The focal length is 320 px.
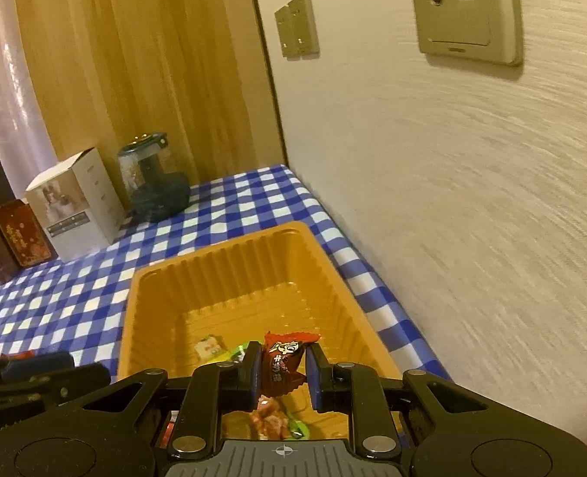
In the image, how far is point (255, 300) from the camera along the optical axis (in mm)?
381

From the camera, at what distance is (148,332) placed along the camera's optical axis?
301mm

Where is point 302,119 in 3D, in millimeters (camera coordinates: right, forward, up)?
(16, 535, 207)

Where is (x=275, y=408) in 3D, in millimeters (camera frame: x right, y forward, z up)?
(-14, 231, -134)

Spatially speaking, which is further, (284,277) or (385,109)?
(284,277)

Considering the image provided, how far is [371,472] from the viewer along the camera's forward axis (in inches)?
1.79

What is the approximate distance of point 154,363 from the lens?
0.911 ft

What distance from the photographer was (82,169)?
518 millimetres

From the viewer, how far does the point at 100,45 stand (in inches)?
19.68

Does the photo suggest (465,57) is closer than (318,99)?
Yes

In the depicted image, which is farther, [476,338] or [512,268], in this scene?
[476,338]

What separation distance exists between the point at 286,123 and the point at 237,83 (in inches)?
5.53

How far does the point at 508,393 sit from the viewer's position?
0.572 ft

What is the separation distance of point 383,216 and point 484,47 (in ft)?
0.731

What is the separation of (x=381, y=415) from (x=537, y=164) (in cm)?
14.5

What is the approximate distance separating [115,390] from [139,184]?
0.567 meters

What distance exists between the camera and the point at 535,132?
122mm

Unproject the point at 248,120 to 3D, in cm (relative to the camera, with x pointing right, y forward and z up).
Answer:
(-9.7, 68.2, 26.2)

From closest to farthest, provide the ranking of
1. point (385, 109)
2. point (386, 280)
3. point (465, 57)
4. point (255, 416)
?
point (465, 57), point (255, 416), point (385, 109), point (386, 280)

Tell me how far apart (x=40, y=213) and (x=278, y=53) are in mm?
559

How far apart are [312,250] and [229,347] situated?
0.441 feet

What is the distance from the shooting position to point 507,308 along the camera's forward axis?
17.2cm

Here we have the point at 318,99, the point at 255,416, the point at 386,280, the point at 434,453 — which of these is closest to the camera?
the point at 434,453
